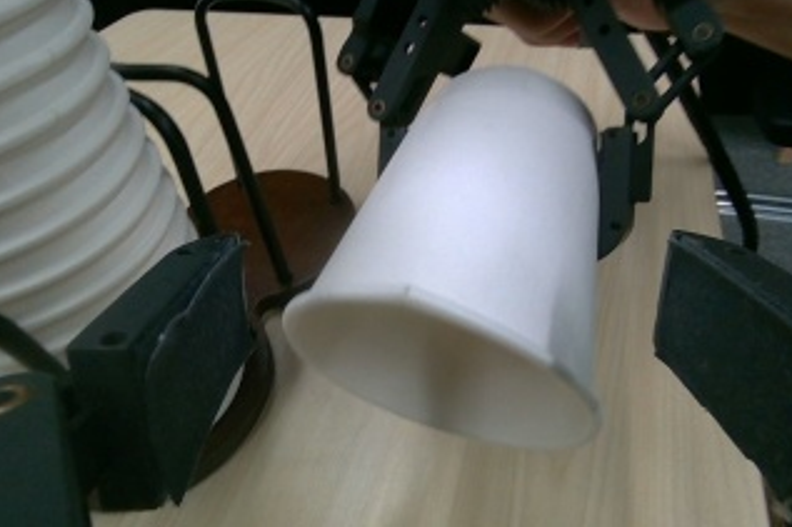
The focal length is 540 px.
I'd like the distance from the camera to the cup at column 425, row 300.
(A) 0.26 metres (B) 0.40 metres (C) 0.10 metres (D) 0.16 metres
(C) 0.10 metres
How much is the width of the cup at column 425, row 300?
(A) 0.07 metres (B) 0.04 metres
(A) 0.07 metres
How big is the cup at column 425, row 300 along its longest side?
(A) 0.20 metres (B) 0.10 metres (C) 0.03 metres (D) 0.05 metres
(B) 0.10 metres
